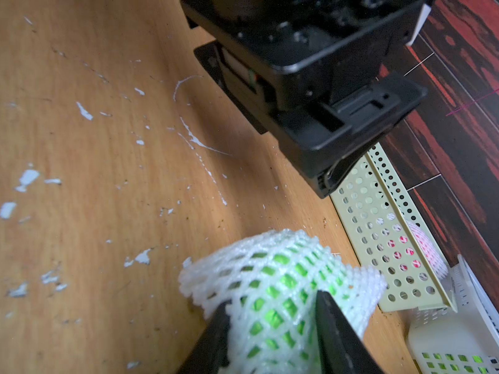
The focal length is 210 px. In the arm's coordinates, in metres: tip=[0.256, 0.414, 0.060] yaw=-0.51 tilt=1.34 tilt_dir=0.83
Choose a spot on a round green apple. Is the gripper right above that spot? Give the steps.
Round green apple: at (281, 259)
Going straight down, the gripper lands at: (273, 304)
Error right in the image ≈ -0.004 m
Error up in the image ≈ 0.016 m
Image right, in the arm's axes = (cos(yaw), sin(yaw)) = (cos(-0.51), sin(-0.51)) = (0.873, -0.488)
Image up, in the arm's axes = (-sin(yaw), cos(yaw)) = (0.488, 0.873)
Move = error right × image right + error up × image up = -0.004 × (0.873, -0.488) + 0.016 × (0.488, 0.873) = (0.004, 0.016) m
Goal = tip + move = (0.256, 0.414) + (0.004, 0.016) = (0.260, 0.430) m
Length of the move = √(0.004² + 0.016²) = 0.016 m
Lined up (within 0.02 m)? 0.016 < 0.02, so yes
